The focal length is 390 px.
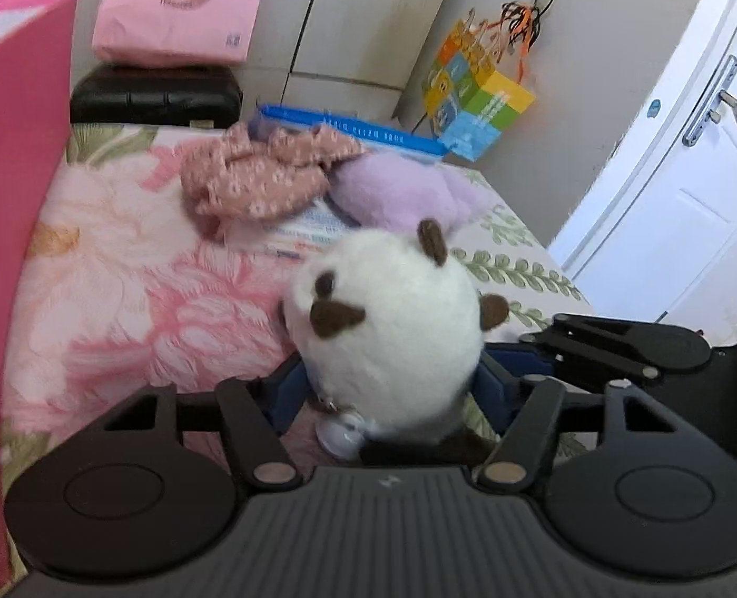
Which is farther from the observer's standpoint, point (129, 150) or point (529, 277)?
point (529, 277)

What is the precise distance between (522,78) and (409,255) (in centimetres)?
70.4

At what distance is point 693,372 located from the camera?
126 mm

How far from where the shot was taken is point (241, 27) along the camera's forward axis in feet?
1.870

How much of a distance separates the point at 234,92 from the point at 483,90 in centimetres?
46.6

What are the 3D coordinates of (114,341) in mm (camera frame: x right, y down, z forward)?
(-107, 20, 140)

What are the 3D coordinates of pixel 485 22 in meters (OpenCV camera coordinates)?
(0.239, -0.570, 0.641)

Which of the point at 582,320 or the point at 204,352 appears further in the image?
the point at 582,320

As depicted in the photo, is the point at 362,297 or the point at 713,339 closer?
the point at 362,297

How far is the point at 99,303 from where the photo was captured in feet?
0.485

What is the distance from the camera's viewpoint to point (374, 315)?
12.1cm

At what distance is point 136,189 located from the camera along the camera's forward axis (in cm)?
20.0

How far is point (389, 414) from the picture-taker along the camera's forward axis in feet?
0.422

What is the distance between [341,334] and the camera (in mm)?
125

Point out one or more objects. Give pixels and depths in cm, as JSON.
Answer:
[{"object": "round white plush", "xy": [388, 343], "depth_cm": 12.1}]

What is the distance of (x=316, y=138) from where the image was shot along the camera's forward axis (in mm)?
178

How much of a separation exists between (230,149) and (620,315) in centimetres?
117.5

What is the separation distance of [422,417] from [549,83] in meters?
0.713
